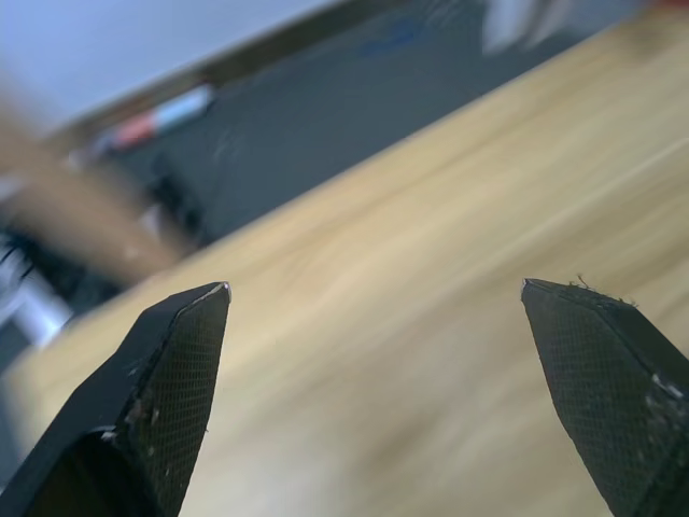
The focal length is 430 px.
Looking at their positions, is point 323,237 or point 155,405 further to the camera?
point 323,237

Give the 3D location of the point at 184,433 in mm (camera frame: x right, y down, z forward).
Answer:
(-26, 30, 72)

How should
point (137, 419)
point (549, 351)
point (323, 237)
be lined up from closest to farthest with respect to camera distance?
1. point (137, 419)
2. point (549, 351)
3. point (323, 237)

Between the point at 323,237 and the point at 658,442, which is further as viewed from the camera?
the point at 323,237

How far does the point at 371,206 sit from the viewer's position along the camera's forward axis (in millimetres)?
266

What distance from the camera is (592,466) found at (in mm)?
75

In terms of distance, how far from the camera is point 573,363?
0.266 ft

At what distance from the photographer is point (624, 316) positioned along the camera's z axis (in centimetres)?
7.3

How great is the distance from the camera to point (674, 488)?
0.187 ft

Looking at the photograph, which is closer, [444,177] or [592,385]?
[592,385]

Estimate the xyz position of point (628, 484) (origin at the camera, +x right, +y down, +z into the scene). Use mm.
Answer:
(46, 36, 65)

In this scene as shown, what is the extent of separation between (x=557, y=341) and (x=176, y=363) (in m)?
0.075

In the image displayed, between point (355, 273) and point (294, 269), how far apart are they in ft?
0.121

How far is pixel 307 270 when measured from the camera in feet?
0.831

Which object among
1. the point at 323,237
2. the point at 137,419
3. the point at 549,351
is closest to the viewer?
the point at 137,419

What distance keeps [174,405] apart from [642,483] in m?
0.073

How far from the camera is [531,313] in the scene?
10.1cm

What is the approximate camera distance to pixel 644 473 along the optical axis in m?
0.062

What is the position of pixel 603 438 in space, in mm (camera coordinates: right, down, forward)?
(46, 32, 72)

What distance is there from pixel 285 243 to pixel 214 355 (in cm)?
17.2

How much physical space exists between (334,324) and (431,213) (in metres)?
0.091

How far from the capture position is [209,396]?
0.291 ft

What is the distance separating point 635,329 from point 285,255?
0.207 meters
